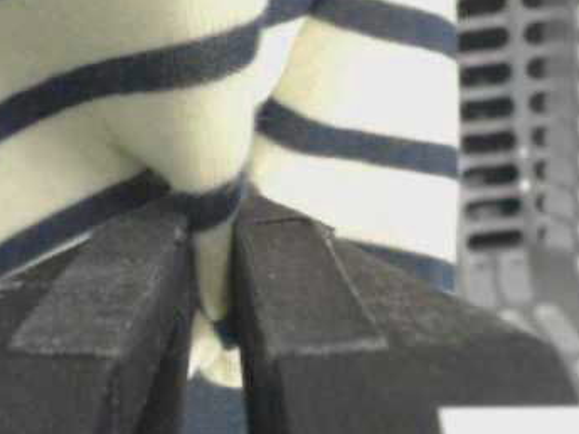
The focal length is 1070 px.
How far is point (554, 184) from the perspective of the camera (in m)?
0.436

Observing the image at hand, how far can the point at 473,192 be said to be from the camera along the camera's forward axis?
0.442 metres

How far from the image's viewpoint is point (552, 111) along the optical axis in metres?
0.432

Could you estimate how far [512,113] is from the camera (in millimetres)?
436

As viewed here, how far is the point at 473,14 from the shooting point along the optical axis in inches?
16.90

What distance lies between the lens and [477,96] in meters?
0.432
